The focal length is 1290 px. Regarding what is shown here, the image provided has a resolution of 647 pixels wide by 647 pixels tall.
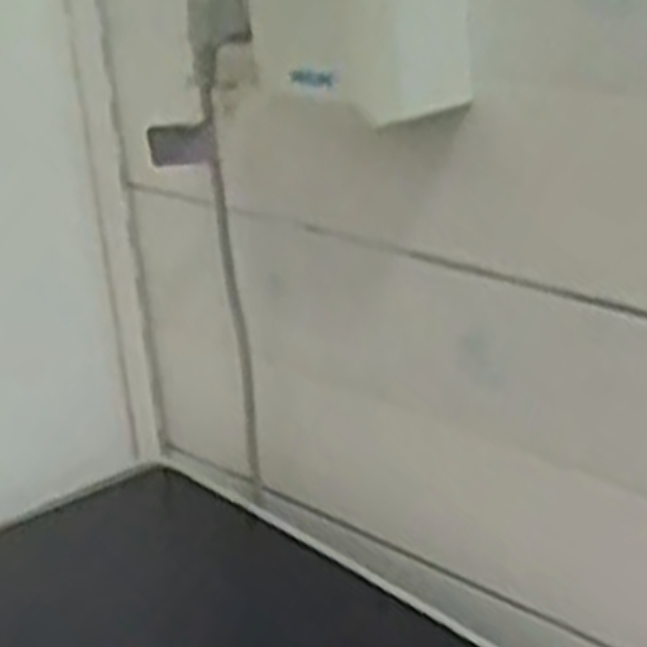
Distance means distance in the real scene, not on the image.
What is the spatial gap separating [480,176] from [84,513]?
1.076 feet

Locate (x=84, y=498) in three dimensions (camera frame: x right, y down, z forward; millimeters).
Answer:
(-149, 110, 816)

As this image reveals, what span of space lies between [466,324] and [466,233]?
0.05 meters

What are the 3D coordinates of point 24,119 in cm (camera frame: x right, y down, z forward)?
(-19.0, -12.9, 86.5)

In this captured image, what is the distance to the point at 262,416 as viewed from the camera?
0.84 meters

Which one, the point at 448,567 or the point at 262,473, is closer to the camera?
the point at 448,567

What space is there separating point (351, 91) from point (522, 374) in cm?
16.9

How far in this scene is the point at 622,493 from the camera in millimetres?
632

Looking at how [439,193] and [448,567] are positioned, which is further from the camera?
[448,567]

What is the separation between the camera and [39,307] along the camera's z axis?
895 millimetres

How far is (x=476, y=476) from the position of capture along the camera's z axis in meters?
0.71

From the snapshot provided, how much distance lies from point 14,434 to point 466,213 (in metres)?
0.40

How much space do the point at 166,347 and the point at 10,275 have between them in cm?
11.9

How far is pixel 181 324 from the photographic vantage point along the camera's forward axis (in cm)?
92.0

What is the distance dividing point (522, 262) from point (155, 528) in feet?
0.92

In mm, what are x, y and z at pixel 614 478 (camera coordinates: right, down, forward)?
(146, 78, 634)

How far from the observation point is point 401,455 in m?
0.75

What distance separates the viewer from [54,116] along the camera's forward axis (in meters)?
0.88

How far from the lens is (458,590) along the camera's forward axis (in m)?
0.75

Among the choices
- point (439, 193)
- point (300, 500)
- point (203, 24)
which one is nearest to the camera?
point (439, 193)

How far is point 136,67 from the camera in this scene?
0.87 metres

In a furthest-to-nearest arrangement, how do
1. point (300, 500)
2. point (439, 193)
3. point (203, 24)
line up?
point (300, 500) → point (203, 24) → point (439, 193)

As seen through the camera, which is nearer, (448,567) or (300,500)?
(448,567)
